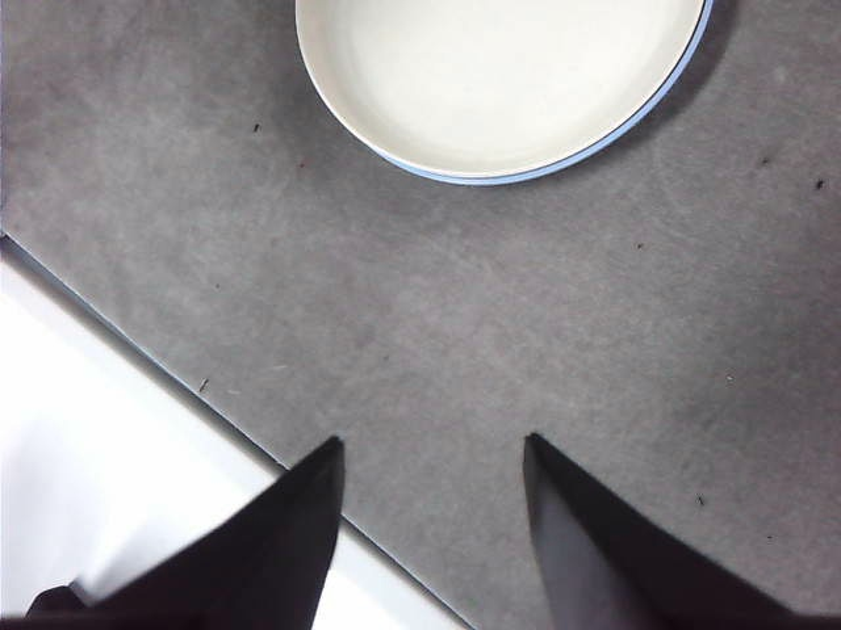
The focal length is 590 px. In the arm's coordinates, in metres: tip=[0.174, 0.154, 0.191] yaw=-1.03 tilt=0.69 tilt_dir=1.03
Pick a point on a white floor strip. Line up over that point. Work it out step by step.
White floor strip: pixel (105, 433)
Where the gripper would land: (562, 453)
Gap right in the image ≈ -0.273 m
Gap up in the image ≈ 0.009 m
Image right, in the arm's axes = (cos(yaw), sin(yaw)) = (cos(-1.03), sin(-1.03)) = (0.515, -0.857)
Image up, in the arm's axes = (-sin(yaw), cos(yaw)) = (0.857, 0.515)
Move = gap right * image right + gap up * image up = -0.273 * (0.515, -0.857) + 0.009 * (0.857, 0.515) = (-0.133, 0.239) m
New position = tip + move = (0.174, 0.154) + (-0.133, 0.239) = (0.041, 0.393) m
Length of the move = sqrt((-0.133)^2 + 0.239^2) = 0.274 m
Lined up before the move (within 0.02 m)? 0.274 >= 0.02, so no
